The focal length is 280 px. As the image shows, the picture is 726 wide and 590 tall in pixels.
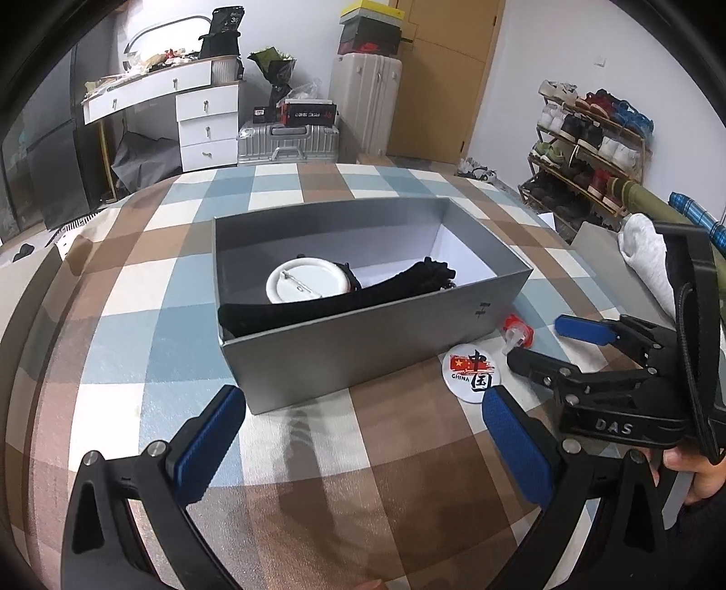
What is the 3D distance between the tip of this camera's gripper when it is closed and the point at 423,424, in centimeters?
4.7

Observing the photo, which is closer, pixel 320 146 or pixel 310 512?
pixel 310 512

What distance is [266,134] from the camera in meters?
0.989

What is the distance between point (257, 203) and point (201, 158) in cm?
133.0

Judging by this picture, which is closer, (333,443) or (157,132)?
(333,443)

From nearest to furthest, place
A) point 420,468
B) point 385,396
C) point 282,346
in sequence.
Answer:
point 282,346
point 420,468
point 385,396

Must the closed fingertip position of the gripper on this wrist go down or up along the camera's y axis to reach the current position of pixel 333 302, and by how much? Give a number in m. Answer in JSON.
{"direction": "up", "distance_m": 0.038}

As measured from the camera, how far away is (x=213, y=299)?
182mm

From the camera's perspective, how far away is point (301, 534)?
3.74 inches

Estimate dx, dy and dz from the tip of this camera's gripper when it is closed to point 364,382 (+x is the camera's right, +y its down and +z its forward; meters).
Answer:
(0.001, 0.007, 0.027)

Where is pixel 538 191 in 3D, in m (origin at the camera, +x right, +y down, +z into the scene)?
(0.993, -0.669, 1.249)

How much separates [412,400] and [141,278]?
0.769 ft

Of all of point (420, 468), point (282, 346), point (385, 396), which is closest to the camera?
point (282, 346)

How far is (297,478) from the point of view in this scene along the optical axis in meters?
0.115

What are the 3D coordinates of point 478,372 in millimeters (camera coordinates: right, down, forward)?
(74, 40, 166)

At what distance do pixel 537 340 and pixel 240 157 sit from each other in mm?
1292

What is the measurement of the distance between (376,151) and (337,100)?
382 mm

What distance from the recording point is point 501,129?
156.9cm

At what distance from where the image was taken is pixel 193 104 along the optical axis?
0.896 meters

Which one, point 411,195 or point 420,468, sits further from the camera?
point 411,195

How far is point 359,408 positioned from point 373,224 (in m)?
0.125

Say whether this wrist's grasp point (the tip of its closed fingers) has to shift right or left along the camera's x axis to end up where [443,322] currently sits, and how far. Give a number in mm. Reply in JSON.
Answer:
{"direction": "right", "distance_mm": 44}

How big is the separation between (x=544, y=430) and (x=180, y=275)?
250mm

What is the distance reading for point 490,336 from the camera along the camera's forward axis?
0.198 m

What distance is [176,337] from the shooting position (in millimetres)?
154

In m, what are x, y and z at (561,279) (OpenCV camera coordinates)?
(0.247, -0.038, 0.283)

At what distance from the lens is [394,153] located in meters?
1.881
